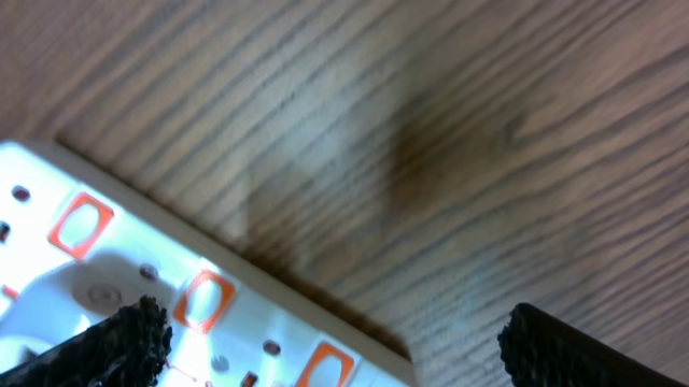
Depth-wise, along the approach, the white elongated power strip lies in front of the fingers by 3.5 cm.
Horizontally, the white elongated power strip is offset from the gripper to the left.
